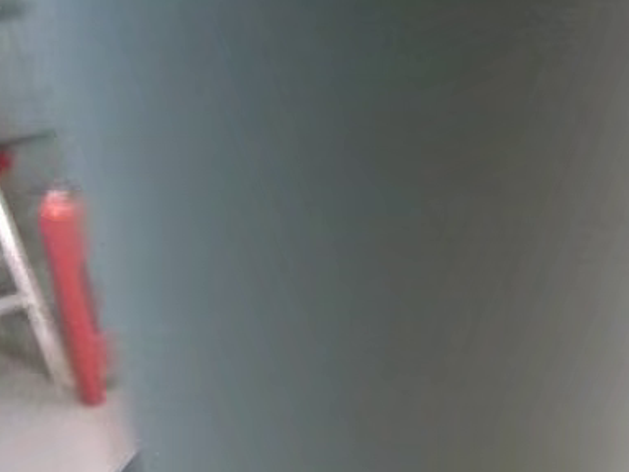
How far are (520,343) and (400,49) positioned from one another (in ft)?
0.070

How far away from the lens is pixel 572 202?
0.139 feet

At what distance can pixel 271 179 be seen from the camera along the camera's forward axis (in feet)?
0.144

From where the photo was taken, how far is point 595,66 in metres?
0.040

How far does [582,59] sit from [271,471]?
37mm

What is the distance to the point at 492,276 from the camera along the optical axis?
0.145 ft

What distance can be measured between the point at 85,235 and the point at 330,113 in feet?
0.081

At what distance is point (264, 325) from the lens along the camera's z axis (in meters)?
0.048

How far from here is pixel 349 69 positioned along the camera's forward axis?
0.134 feet

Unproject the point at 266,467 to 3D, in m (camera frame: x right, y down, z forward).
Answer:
(-0.004, 0.019, 0.052)

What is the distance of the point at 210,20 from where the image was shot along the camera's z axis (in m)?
0.042

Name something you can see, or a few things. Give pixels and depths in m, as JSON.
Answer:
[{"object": "leg", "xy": [415, 279], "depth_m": 0.045}]

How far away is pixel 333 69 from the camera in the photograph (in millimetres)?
41

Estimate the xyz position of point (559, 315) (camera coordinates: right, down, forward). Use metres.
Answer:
(0.017, 0.005, 0.045)
